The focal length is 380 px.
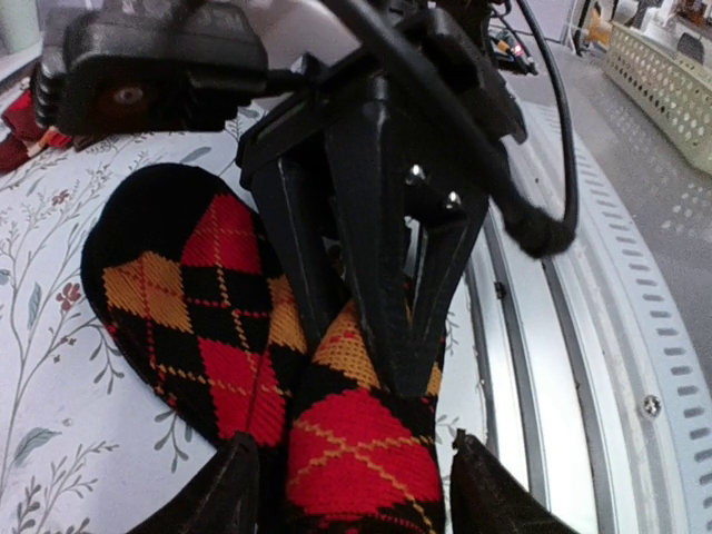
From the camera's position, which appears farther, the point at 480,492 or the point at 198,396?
the point at 198,396

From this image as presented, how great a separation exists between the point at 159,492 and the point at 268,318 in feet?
0.24

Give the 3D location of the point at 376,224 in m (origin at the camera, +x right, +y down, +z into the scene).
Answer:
(0.006, -0.009, 0.095)

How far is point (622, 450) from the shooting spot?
0.11 meters

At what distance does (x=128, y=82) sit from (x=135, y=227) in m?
0.09

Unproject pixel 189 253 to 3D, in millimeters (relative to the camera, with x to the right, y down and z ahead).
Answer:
(-67, -4, 147)

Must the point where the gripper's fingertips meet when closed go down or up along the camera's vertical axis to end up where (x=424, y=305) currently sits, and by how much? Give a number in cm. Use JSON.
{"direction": "up", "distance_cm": 3.9}

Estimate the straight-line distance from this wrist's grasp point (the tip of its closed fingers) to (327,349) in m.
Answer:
0.03

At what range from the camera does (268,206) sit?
0.397 ft

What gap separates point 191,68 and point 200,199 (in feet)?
0.31

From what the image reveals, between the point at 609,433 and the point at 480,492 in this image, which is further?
the point at 609,433

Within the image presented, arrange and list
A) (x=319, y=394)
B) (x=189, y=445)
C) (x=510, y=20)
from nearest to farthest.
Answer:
1. (x=319, y=394)
2. (x=189, y=445)
3. (x=510, y=20)

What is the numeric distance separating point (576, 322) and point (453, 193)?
9.2cm

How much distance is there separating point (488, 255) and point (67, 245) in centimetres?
22.0

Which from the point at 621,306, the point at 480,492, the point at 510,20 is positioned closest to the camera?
the point at 480,492

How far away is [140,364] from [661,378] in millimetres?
219

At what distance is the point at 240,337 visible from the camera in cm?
13.0

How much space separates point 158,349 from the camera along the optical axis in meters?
0.12

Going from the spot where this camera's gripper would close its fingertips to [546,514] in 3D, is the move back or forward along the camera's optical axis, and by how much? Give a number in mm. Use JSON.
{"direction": "back", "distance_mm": 40}

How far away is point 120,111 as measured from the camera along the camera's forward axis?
0.237 ft

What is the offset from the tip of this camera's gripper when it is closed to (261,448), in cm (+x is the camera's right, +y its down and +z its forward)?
(-2.6, 0.1, 0.2)

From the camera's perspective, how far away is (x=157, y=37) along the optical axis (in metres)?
0.06

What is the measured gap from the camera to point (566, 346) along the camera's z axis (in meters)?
0.14

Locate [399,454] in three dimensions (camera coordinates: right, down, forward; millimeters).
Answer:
(11, 44, 79)

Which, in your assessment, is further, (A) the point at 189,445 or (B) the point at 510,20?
(B) the point at 510,20

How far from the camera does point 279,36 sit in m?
0.10

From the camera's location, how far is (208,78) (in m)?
0.07
